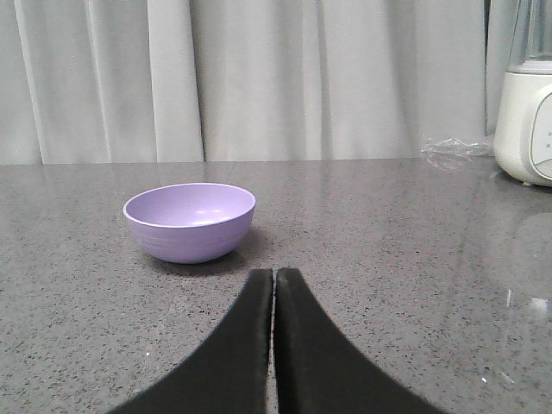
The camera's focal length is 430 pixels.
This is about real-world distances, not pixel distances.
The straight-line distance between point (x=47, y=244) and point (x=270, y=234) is 25.6 centimetres.
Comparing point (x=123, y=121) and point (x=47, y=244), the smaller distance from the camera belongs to point (x=47, y=244).
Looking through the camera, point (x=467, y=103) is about 83.0 centimetres away.
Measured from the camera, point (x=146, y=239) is 40.0 centimetres away.
